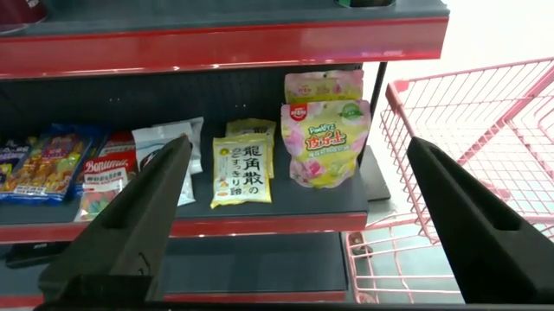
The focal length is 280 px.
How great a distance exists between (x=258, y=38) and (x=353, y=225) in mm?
466

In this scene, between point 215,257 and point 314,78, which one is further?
point 215,257

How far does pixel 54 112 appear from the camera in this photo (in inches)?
29.59

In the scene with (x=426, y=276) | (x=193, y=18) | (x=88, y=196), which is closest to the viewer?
(x=193, y=18)

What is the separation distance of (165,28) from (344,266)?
2.906 ft

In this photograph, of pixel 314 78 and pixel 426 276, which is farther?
pixel 426 276

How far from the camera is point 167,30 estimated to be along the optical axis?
0.891ft

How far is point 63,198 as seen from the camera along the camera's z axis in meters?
0.63

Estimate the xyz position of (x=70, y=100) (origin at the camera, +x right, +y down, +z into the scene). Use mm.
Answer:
(-526, -150, 727)

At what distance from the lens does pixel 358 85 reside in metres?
0.58

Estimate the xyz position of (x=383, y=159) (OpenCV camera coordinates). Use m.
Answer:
(0.517, 0.006, 1.326)

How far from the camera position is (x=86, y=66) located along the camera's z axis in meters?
0.29

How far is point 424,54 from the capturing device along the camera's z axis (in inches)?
11.05

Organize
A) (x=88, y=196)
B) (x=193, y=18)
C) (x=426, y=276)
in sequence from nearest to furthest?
(x=193, y=18), (x=88, y=196), (x=426, y=276)

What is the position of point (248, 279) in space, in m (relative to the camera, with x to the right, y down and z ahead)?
(-0.082, 0.386, 0.897)

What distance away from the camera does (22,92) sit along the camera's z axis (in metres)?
0.71

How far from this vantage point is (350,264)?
94.7cm

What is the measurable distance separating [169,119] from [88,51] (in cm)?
49.6

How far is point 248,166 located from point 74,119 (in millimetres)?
511

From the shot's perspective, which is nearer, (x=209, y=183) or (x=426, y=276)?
(x=209, y=183)

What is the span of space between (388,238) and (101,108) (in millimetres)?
1107

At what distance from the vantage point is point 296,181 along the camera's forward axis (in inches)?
25.69

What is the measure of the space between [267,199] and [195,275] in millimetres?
477
